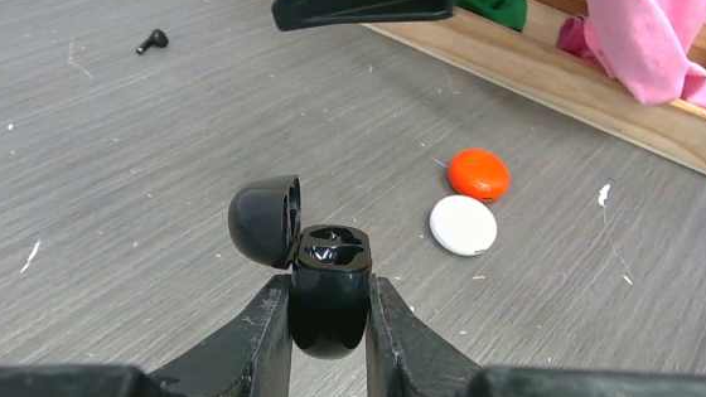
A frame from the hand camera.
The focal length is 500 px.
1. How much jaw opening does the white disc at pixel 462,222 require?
about 48 millimeters
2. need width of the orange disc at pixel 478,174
about 47 millimeters
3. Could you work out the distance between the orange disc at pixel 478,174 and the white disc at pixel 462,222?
about 54 millimeters
